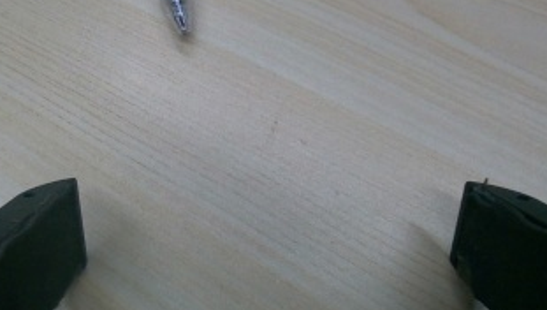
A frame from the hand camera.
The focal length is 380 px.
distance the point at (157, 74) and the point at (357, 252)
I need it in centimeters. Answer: About 8.2 centimeters.
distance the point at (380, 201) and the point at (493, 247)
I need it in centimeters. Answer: About 3.4 centimeters.
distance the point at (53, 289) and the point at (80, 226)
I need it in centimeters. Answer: About 1.5 centimeters.
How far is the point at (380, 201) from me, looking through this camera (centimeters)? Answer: About 11.0 centimeters.
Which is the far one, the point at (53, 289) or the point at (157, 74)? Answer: The point at (157, 74).
